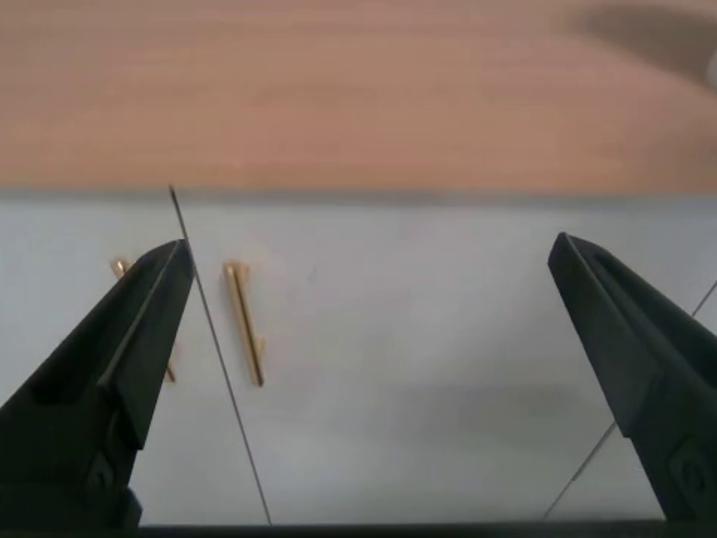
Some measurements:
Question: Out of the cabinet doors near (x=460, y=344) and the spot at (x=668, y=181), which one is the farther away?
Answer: That's the cabinet doors near (x=460, y=344).

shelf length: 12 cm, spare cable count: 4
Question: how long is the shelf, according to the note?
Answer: the shelf is 12 cm long.

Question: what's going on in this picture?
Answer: a dark two-fingered gripper is open in front of white cabinet fronts with gold handles, below a wooden surface.

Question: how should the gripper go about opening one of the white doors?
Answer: grip the gold bar and pull gently

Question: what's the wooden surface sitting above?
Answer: it's above the white cabinet fronts.

